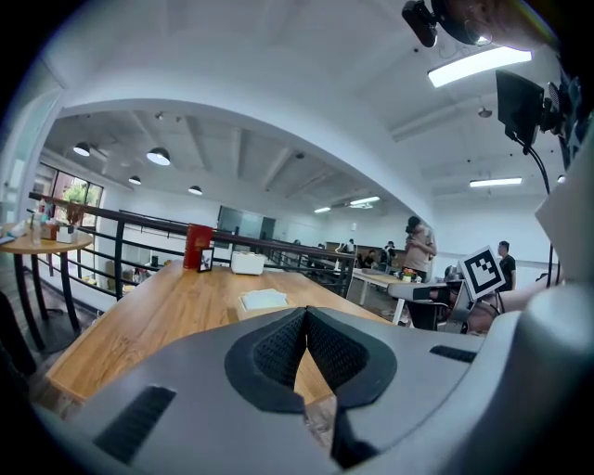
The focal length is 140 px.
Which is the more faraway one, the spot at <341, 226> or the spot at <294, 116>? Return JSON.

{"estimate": "spot at <341, 226>"}

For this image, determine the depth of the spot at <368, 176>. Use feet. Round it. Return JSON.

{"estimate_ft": 6}

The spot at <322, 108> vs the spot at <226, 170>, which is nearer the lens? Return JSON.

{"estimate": "spot at <322, 108>"}

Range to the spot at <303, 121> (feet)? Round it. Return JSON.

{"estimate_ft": 5}

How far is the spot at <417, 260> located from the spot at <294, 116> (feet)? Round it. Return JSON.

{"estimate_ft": 9}

